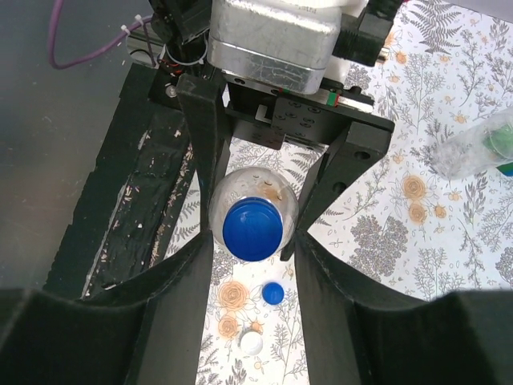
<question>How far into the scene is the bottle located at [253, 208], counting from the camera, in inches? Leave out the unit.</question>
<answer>6.0</answer>
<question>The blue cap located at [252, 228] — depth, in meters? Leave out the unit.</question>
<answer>0.153</answer>
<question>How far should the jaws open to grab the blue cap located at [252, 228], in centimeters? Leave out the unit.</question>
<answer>2.9</answer>
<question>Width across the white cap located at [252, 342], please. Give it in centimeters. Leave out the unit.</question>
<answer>3.0</answer>
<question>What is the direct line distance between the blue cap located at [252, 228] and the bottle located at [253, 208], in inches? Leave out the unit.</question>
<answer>0.4</answer>
